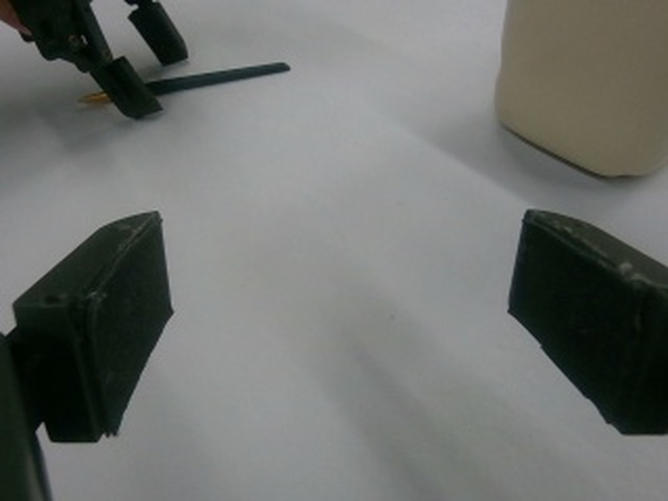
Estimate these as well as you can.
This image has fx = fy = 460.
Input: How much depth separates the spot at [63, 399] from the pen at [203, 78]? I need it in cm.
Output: 23.2 cm
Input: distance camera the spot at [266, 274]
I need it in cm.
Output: 20.1 cm
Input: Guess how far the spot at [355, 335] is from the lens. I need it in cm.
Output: 17.7 cm
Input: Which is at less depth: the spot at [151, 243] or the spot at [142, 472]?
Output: The spot at [151, 243]
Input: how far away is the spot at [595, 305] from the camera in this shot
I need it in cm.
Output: 8.0 cm
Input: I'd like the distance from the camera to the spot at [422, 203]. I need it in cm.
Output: 21.3 cm
